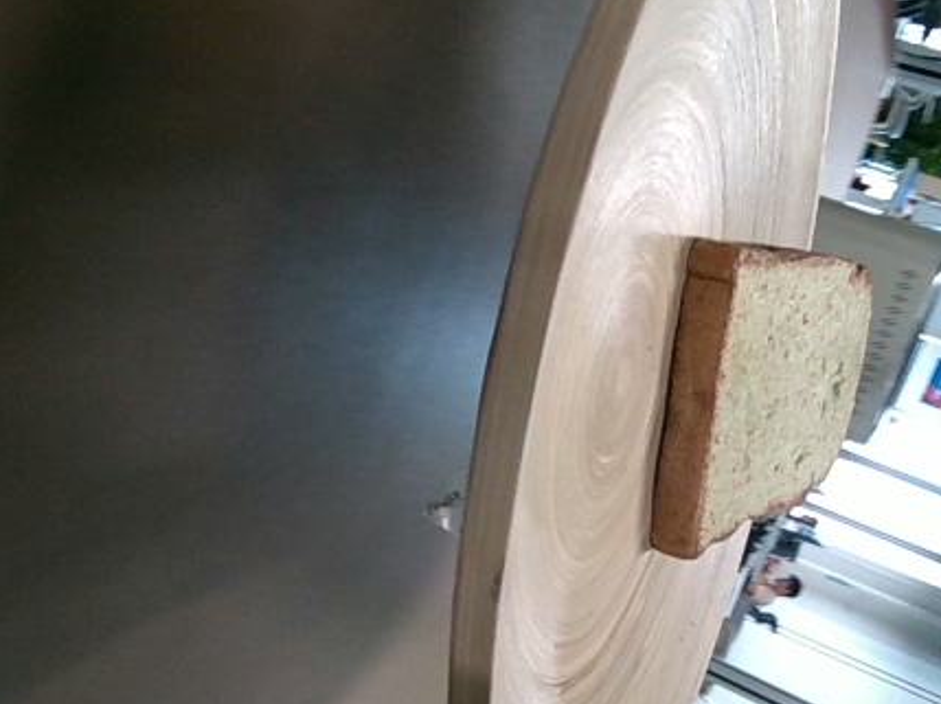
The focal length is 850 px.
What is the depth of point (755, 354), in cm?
23.1
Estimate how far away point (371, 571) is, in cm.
31.2
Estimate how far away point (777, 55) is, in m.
0.226
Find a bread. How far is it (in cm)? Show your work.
Pixel: (773, 319)
Endpoints: (741, 525), (784, 250)
Size in the image = sqrt((784 - 741)^2 + (525 - 250)^2) = 278 px
Real size ≈ 8.2 cm
Depth = focal length * real size / size in the image = 850 * 8.2 / 278 = 25.1 cm
